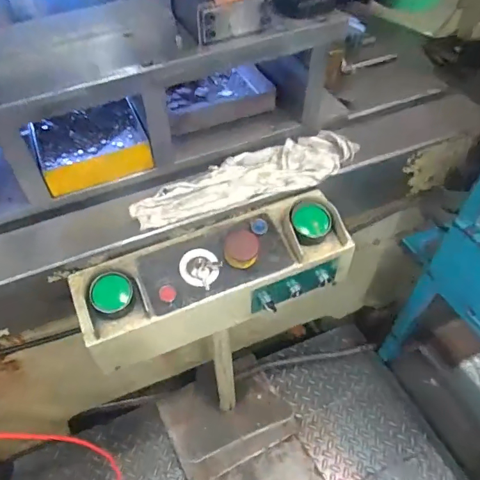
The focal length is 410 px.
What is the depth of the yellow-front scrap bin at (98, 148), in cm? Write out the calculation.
Edges: (37, 163), (145, 132)
Physical size: about 23.1 cm
Size in pixels = sqrt((145 - 37)^2 + (163 - 132)^2) = 112 px
Distance = focal length * physical size / size in pixels = 410 * 23.1 / 112 = 84.6 cm
